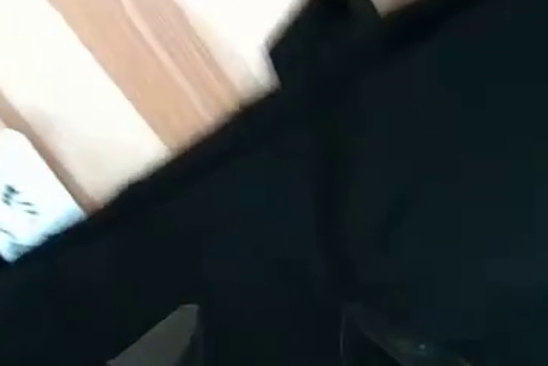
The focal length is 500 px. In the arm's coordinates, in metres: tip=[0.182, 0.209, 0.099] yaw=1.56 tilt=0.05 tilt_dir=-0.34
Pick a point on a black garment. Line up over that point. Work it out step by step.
Black garment: pixel (399, 178)
Going straight down, the gripper lands at: (251, 192)
Gap right in the image ≈ 0.058 m
Gap up in the image ≈ 0.008 m
Image right, in the arm's axes = (cos(yaw), sin(yaw)) = (cos(1.56), sin(1.56)) = (0.011, 1.000)
Image up, in the arm's axes = (-sin(yaw), cos(yaw)) = (-1.000, 0.011)
Move = gap right · image right + gap up · image up = 0.058 · (0.011, 1.000) + 0.008 · (-1.000, 0.011) = (-0.007, 0.058) m
New position = tip + move = (0.182, 0.209) + (-0.007, 0.058) = (0.175, 0.267) m
Distance to move = √((-0.007)² + 0.058²) = 0.058 m
Already lined up (within 0.02 m)? 0.058 ≥ 0.02, so no
